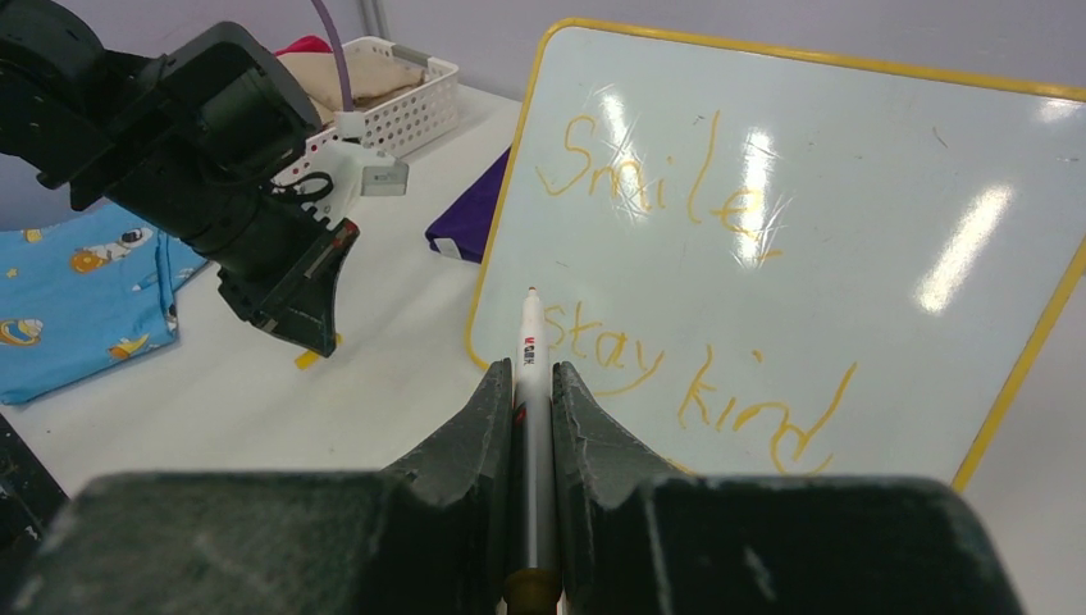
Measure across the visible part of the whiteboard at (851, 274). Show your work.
Physical size ≈ 35.0 cm
Opposite edges: (493, 225), (1062, 304)
Apparent size = √((1062 - 493)² + (304 - 225)²) = 574 px
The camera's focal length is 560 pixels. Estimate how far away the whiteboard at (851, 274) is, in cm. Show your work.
Distance from the camera = focal length · physical size / apparent size = 560 · 35.0 / 574 = 34.1 cm
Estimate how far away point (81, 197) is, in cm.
29.5
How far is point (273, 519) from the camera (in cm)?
3.3
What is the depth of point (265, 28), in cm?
79.3
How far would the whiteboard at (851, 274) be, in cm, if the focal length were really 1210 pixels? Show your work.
Distance from the camera = focal length · physical size / apparent size = 1210 · 35.0 / 574 = 73.8 cm
